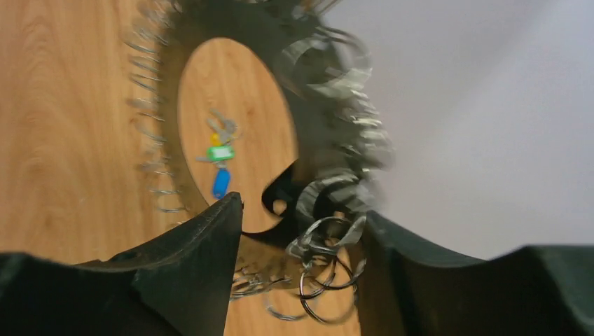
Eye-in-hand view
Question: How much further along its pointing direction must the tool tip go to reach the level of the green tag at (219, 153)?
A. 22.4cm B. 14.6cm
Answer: A.

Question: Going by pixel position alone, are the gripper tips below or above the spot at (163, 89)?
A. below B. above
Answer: A.

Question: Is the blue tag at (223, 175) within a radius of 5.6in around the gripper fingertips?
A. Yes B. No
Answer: B.

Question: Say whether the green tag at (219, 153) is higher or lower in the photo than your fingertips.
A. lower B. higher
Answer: B.

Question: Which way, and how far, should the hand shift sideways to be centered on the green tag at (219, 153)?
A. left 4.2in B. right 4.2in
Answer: A.

